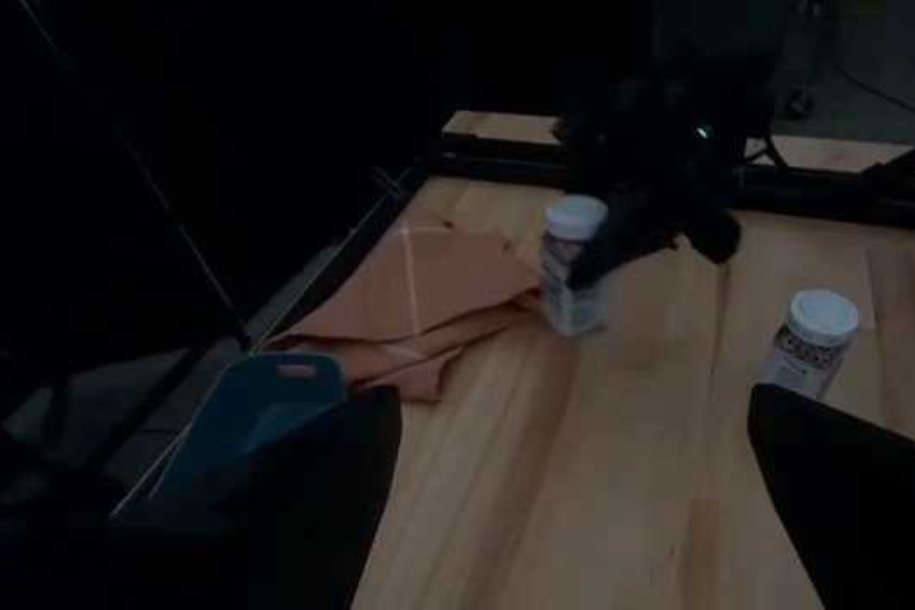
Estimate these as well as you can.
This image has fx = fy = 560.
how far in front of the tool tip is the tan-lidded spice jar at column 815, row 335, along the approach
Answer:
About 25.3 cm, forward only.
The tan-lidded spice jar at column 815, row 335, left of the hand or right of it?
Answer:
That's right.
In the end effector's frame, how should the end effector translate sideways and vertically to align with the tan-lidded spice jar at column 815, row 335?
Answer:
Move the gripper 18.2 cm to the right and 8.4 cm down.
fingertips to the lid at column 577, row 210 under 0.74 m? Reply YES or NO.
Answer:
YES
